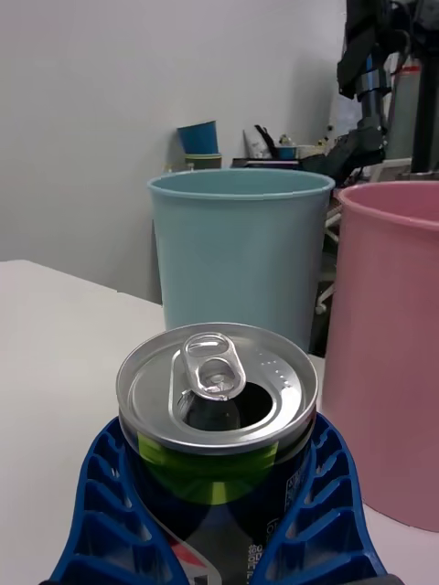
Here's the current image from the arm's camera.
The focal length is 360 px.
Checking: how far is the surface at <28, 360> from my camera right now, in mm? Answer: 454 mm.
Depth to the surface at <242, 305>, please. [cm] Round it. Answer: 29 cm.
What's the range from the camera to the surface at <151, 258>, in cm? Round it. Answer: 189 cm.
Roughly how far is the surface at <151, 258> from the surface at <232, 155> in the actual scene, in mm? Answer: 928 mm.
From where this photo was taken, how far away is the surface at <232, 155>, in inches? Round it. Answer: 91 in.
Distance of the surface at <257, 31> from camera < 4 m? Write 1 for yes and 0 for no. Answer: 1
